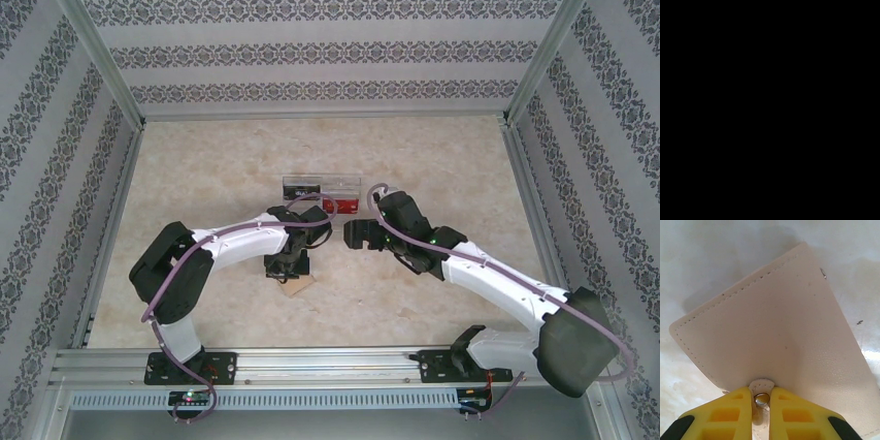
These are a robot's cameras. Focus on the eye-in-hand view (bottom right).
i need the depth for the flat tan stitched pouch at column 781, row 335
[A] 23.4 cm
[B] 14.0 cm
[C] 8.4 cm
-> [C] 8.4 cm
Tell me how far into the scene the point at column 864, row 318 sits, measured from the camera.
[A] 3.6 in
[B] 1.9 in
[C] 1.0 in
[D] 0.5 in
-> [A] 3.6 in
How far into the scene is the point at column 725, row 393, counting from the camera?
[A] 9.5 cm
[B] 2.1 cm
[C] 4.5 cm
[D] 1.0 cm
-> [A] 9.5 cm
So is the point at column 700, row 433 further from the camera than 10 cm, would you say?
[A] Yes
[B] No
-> [B] No
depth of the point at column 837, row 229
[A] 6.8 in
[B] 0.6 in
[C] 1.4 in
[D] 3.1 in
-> [D] 3.1 in
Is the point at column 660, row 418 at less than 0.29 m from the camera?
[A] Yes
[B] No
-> [A] Yes
